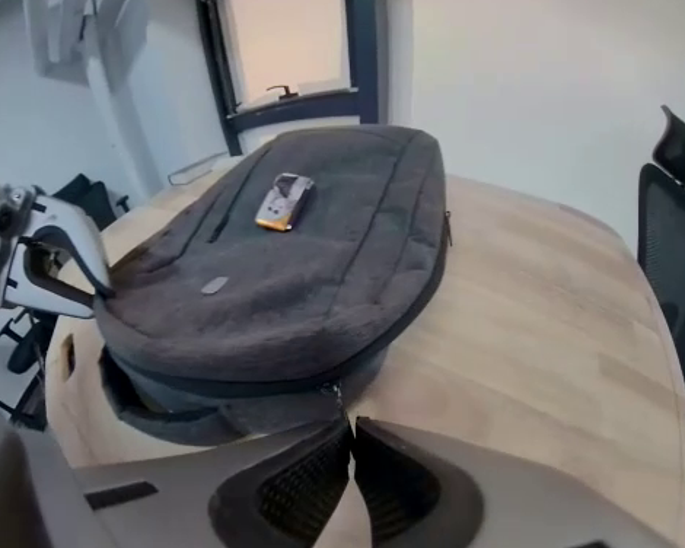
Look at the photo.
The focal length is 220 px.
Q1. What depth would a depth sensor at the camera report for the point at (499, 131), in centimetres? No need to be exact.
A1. Looks like 55 centimetres.

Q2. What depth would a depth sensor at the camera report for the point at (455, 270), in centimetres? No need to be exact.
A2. Looks like 21 centimetres.

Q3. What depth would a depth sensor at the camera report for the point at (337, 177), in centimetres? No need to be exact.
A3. Looks like 25 centimetres.

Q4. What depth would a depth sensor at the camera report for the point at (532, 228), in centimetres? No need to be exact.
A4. Looks like 27 centimetres.

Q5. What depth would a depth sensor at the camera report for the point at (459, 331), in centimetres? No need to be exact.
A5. Looks like 15 centimetres.

